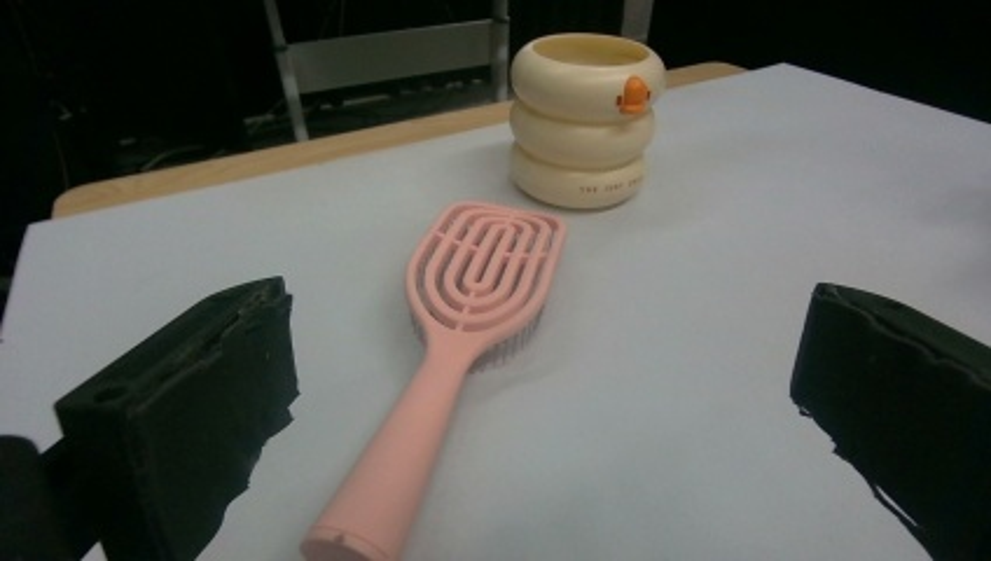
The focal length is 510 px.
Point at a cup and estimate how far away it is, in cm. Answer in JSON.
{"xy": [587, 115], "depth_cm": 31.6}
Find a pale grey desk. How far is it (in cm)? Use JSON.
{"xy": [702, 351], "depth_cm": 26.1}
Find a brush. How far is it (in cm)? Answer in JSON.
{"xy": [452, 347], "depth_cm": 22.7}
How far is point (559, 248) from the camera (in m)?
0.27
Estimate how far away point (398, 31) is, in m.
1.66
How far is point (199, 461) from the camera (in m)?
0.07
